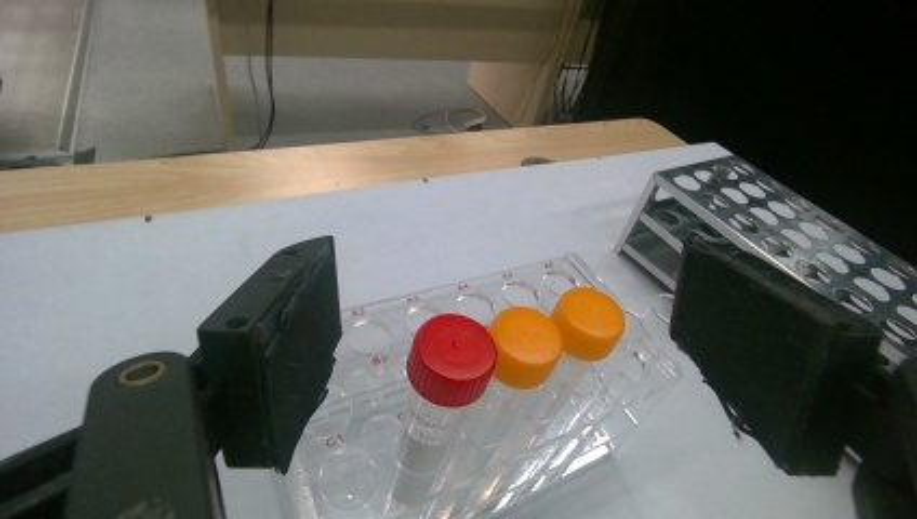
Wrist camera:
<question>Can you estimate how wide the red cap actually is in inches? Leave out the unit.</question>
<answer>0.7</answer>
<question>distance from camera to the red cap in inches? Leave out the unit.</question>
<answer>4.4</answer>
